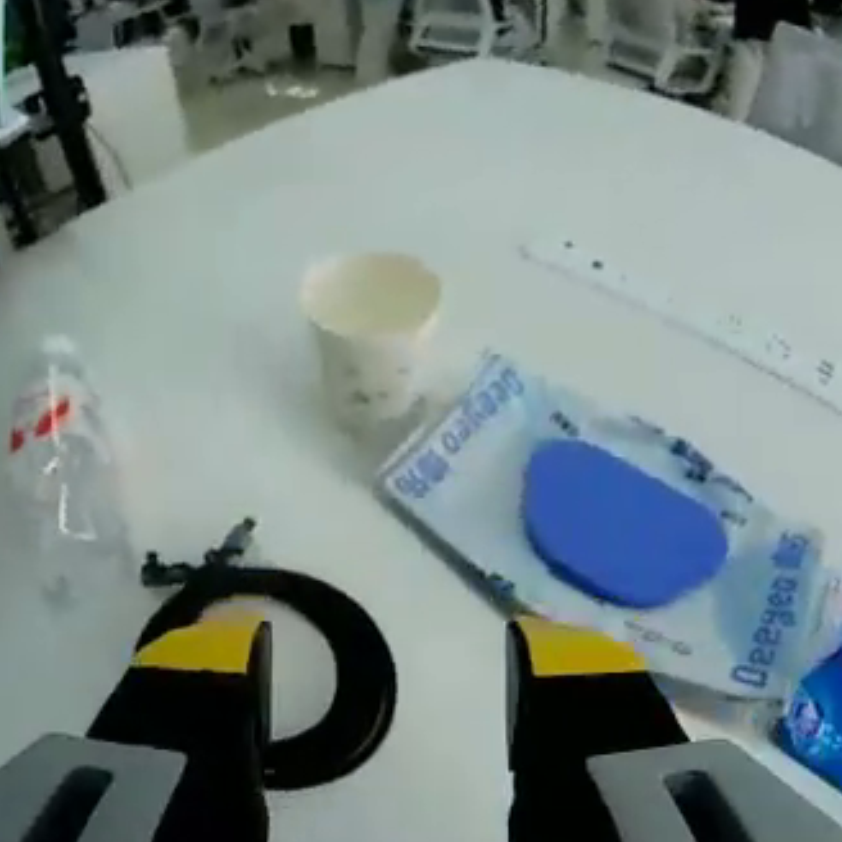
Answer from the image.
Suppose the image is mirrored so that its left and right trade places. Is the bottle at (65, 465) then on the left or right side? right
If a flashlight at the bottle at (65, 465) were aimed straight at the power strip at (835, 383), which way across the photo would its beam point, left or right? right
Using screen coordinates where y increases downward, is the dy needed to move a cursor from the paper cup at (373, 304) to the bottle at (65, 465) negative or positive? positive
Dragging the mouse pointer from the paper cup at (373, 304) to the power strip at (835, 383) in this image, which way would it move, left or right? right
